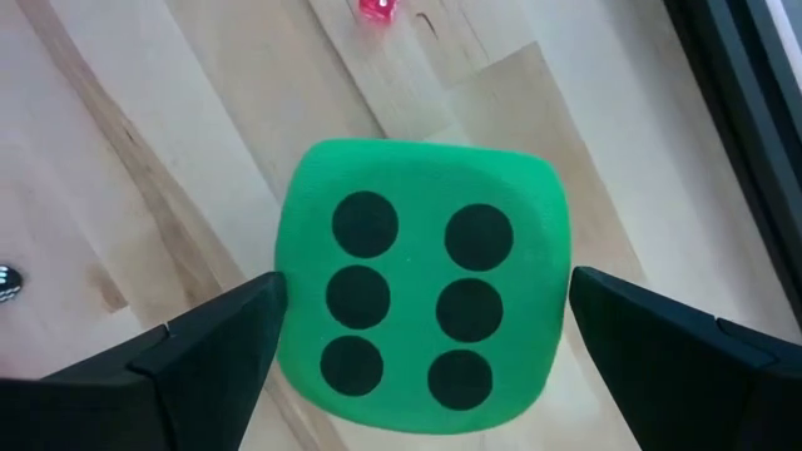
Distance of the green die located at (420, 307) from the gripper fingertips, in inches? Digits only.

0.3

